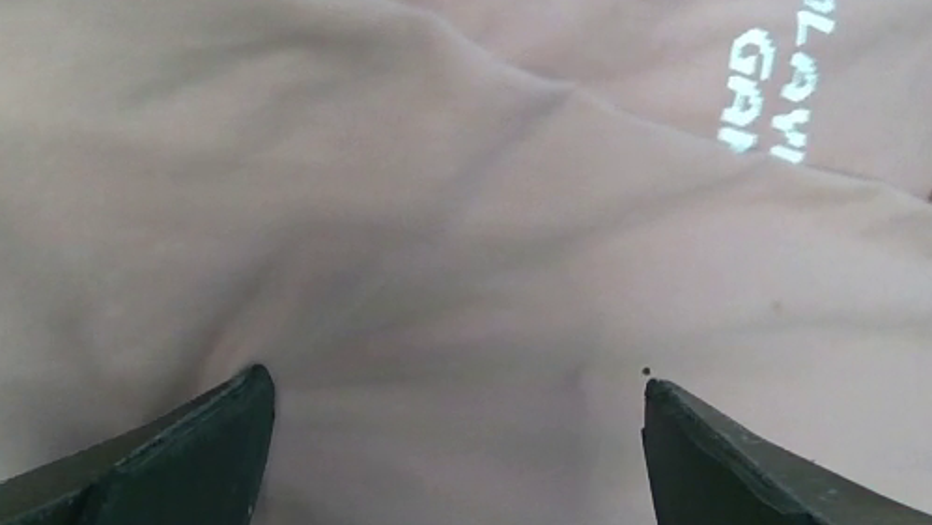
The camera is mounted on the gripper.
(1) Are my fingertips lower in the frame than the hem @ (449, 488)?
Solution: no
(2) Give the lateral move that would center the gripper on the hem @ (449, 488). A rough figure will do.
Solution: 2 mm to the left
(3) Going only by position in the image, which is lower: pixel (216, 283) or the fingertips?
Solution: the fingertips
